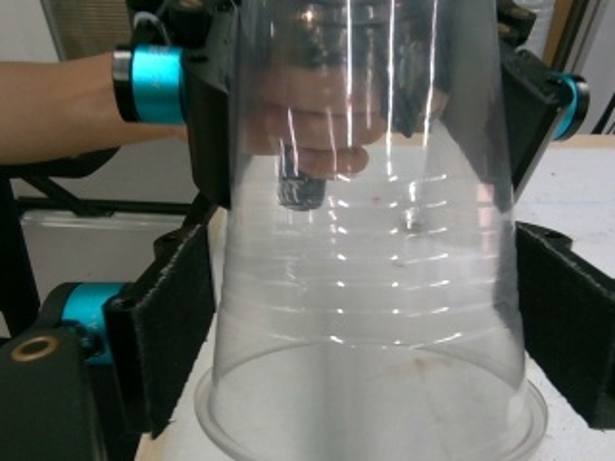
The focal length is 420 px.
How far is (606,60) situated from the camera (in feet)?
4.841

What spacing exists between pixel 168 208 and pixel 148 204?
9.0 centimetres

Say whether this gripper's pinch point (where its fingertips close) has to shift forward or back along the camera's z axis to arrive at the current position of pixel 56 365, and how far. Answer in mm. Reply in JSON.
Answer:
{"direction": "back", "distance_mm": 57}

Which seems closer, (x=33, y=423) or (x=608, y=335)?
(x=33, y=423)

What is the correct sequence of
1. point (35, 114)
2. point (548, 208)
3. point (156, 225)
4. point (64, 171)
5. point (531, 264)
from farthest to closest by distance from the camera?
point (156, 225) → point (64, 171) → point (548, 208) → point (35, 114) → point (531, 264)

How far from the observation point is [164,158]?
7.109 ft

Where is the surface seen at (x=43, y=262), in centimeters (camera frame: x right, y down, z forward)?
(-97.2, 11.7, 152.9)

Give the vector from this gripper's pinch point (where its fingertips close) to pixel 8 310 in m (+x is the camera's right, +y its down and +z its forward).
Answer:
(-0.412, 0.099, 0.447)

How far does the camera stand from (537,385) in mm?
234

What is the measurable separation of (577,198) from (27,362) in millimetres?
471

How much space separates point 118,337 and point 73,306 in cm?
1.3

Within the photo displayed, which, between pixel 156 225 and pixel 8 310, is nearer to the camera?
pixel 8 310

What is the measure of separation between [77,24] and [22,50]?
1.068 feet

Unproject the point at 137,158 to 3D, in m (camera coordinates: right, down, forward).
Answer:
(-0.883, -0.374, 2.165)

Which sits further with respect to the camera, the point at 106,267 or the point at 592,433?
the point at 106,267

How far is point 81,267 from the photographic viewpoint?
150.2 cm

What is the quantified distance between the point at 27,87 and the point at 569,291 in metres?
0.368

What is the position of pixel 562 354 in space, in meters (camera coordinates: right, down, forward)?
(0.050, 0.024, 0.081)

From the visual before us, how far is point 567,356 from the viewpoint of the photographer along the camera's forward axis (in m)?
0.080

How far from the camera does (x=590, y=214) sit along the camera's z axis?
38.6 cm

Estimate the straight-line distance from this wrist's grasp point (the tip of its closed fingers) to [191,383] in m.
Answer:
0.167

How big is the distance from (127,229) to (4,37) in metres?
1.261

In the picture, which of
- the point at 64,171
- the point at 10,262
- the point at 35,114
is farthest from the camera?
the point at 10,262

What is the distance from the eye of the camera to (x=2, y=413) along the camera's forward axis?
0.154 feet

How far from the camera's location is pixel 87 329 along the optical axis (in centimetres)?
6.8

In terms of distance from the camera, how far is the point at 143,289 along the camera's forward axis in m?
0.071

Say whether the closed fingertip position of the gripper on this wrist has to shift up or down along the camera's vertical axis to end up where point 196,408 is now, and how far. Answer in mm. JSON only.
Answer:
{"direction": "down", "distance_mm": 86}
